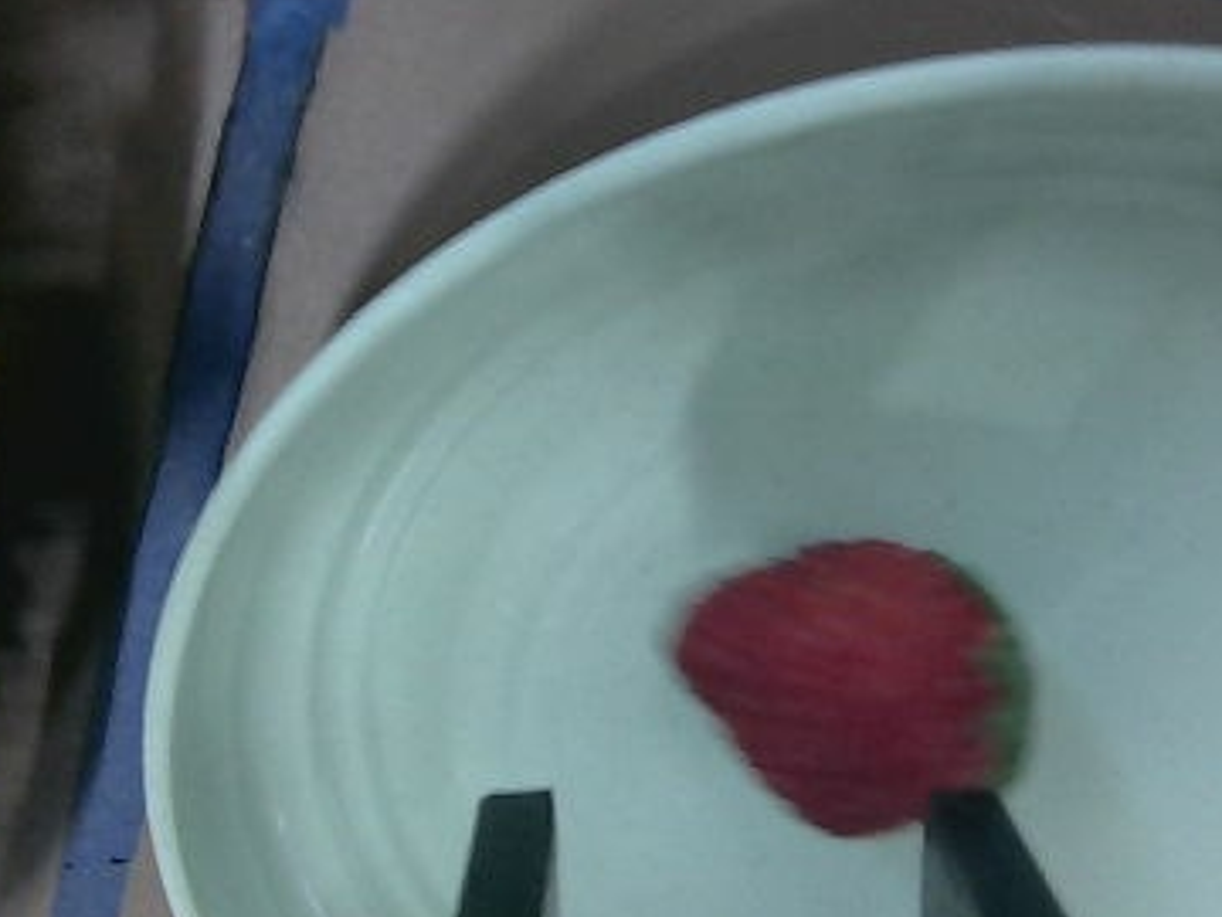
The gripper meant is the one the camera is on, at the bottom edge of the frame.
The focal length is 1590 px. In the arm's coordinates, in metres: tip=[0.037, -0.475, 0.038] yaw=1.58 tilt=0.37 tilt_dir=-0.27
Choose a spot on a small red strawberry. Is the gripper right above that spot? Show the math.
Small red strawberry: pixel (857, 667)
Where the gripper would land: (760, 696)
Offset right in the image ≈ 0.011 m
Offset up in the image ≈ 0.005 m
Image right, in the arm's axes = (cos(yaw), sin(yaw)) = (cos(1.58), sin(1.58)) = (-0.009, 1.000)
Image up, in the arm's axes = (-sin(yaw), cos(yaw)) = (-1.000, -0.009)
Move = offset right · image right + offset up · image up = 0.011 · (-0.009, 1.000) + 0.005 · (-1.000, -0.009) = (-0.005, 0.011) m
Goal = tip + move = (0.037, -0.475) + (-0.005, 0.011) = (0.032, -0.464) m
Distance to move = √((-0.005)² + 0.011²) = 0.012 m
Lined up (within 0.02 m)? 0.012 < 0.02, so yes
